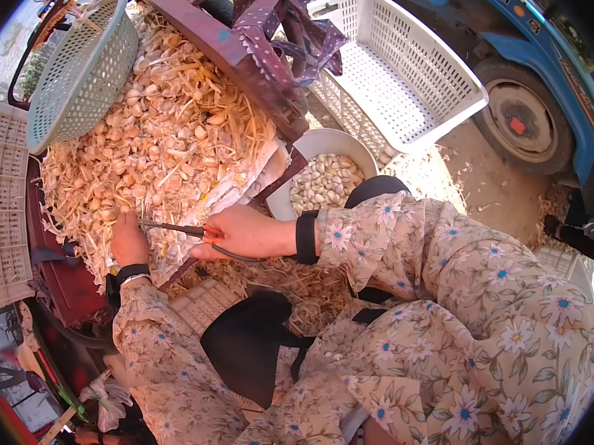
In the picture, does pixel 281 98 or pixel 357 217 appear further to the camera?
pixel 357 217

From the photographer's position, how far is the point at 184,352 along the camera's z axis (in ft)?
0.794

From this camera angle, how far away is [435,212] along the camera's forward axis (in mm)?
225

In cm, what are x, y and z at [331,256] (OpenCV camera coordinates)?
(4.0, 3.8, 25.7)

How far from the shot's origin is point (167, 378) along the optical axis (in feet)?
0.674

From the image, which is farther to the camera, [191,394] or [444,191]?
[444,191]

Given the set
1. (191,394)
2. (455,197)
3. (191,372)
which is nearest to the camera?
(191,394)

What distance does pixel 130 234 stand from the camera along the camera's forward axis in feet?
1.078

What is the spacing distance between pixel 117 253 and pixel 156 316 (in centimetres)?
15.8

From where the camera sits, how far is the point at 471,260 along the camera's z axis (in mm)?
152

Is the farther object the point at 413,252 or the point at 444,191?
the point at 444,191

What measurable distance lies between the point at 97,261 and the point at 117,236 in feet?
0.423

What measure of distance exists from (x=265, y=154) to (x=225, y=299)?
21.72 inches

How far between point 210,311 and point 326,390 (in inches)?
19.69

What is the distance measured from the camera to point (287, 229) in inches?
10.57

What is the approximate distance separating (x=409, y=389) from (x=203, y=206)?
0.370 m

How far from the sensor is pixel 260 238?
0.873 ft

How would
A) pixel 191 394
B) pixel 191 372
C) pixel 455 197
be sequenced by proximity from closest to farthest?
pixel 191 394
pixel 191 372
pixel 455 197

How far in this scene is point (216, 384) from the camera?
0.773 ft

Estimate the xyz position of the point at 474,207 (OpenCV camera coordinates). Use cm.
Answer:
(68.2, -6.2, 67.7)

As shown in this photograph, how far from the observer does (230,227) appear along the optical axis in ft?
0.892

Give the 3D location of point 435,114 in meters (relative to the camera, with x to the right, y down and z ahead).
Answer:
(0.525, -0.410, 0.677)

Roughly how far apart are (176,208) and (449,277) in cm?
41.4
